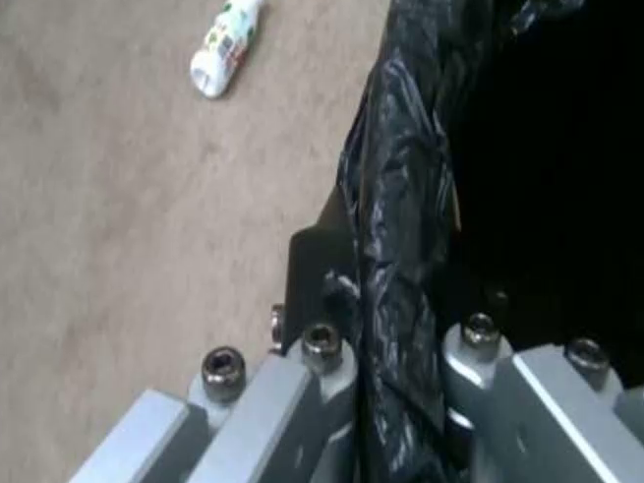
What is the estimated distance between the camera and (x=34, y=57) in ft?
2.37

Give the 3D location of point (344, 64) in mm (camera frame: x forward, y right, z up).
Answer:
(630, 29, 173)

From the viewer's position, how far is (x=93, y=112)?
0.65m

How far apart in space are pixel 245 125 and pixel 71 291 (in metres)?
0.25

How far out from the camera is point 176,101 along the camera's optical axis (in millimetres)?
640

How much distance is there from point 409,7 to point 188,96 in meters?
0.57

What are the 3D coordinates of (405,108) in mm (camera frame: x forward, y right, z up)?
(116, 20, 24)

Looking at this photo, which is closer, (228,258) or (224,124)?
(228,258)

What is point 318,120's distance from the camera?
59.2cm

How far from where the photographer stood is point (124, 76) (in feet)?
2.22

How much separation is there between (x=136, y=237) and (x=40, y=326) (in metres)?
0.12

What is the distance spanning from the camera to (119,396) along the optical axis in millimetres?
474

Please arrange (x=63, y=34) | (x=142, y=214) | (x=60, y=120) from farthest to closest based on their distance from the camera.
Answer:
(x=63, y=34)
(x=60, y=120)
(x=142, y=214)

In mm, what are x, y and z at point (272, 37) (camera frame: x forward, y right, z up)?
(670, -69, 213)

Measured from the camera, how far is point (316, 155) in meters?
0.57

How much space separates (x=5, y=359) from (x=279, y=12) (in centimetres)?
47.9

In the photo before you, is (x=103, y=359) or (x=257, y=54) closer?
(x=103, y=359)

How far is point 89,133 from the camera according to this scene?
2.087ft

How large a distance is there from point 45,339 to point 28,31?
1.467 ft

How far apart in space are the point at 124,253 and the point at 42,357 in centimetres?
11.7

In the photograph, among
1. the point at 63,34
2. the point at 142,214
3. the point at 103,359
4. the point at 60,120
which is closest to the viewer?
the point at 103,359

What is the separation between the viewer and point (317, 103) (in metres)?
0.61

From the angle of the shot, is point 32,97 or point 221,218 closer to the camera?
point 221,218
